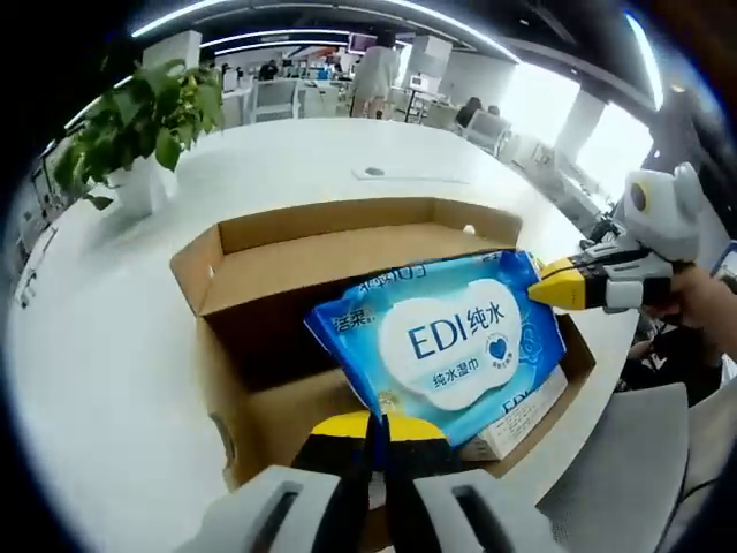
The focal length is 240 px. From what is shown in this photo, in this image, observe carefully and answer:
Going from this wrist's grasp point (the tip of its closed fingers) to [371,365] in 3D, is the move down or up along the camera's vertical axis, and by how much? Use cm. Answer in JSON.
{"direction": "up", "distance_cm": 1.8}

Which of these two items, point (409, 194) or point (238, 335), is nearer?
point (238, 335)

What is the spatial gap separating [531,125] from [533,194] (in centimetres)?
422.8

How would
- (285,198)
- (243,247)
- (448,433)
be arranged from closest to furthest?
(448,433) < (243,247) < (285,198)

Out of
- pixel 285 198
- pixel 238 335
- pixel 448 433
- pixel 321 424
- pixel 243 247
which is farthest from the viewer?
pixel 285 198

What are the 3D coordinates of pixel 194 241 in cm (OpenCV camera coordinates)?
(-14.2, -4.5, 14.0)

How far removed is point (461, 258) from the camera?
0.520ft

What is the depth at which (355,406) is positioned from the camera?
191 millimetres

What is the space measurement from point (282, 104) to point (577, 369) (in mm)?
2633

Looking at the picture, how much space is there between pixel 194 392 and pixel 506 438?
0.259m

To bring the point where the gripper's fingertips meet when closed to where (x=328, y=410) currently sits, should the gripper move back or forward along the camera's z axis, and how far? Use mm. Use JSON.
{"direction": "forward", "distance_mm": 60}

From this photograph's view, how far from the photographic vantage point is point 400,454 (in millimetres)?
72

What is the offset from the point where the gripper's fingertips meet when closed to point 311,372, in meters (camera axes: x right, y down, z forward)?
(-0.058, 0.013, 0.076)

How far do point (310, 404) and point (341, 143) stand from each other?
63.2cm

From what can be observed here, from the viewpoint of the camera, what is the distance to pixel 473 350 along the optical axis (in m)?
0.135

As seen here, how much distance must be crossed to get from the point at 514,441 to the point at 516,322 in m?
0.087

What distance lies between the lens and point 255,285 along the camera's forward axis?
151 millimetres

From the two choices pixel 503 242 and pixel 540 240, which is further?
pixel 540 240

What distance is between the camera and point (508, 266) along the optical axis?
168 mm

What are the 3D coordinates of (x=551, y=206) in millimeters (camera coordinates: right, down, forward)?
(597, -329, 649)

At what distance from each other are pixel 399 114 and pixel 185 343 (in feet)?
14.745

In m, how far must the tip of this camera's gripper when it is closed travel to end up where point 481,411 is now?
0.065

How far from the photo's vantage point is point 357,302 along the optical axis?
126mm

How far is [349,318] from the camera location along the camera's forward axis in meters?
0.123

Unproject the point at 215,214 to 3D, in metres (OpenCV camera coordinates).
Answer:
(-0.261, -0.136, 0.303)

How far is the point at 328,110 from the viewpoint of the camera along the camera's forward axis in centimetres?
213.4

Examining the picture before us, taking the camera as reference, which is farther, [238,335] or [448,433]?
[238,335]
